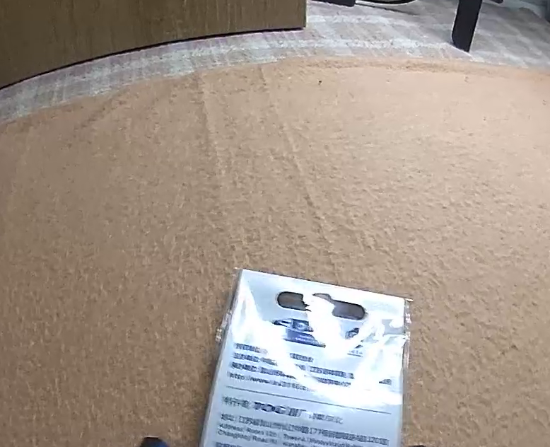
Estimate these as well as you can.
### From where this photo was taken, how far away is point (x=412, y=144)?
Around 200 millimeters

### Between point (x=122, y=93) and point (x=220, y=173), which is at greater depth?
Point (x=122, y=93)

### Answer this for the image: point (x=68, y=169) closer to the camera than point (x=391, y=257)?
Nope

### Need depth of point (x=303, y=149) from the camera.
Around 193 millimeters

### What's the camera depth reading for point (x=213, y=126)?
Around 201 millimeters

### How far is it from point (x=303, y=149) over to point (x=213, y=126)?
Around 44 millimeters

